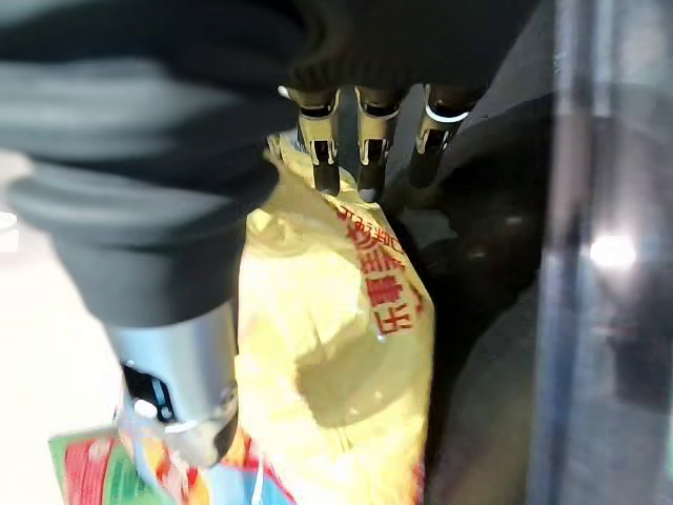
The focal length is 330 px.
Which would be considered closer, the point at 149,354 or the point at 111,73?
the point at 111,73

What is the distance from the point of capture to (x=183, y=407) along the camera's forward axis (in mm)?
72

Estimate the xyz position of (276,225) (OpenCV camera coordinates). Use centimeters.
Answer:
(-1.8, -1.7, 13.3)

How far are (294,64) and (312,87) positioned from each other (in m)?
0.016

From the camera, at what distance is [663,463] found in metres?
0.123

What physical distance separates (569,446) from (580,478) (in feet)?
0.045

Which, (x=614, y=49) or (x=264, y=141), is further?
(x=614, y=49)

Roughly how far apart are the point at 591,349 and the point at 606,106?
0.100 meters

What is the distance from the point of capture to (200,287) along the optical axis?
0.064 meters

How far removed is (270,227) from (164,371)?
7.6cm

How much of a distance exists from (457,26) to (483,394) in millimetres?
158

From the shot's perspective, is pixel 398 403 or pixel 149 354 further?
pixel 398 403

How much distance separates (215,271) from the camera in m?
0.065

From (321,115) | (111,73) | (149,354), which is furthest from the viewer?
(321,115)

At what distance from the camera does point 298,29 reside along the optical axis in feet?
0.170

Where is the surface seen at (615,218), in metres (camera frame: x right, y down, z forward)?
(0.118, -0.020, 0.132)

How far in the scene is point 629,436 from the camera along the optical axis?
131 mm

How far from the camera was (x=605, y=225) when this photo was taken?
5.30 inches

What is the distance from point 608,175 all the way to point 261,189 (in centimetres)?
14.8

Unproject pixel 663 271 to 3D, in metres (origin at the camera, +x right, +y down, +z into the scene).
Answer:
(0.127, 0.001, 0.122)

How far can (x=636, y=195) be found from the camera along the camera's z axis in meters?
0.128

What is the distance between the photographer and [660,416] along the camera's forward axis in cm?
12.3

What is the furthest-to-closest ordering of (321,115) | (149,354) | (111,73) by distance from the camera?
(321,115), (149,354), (111,73)
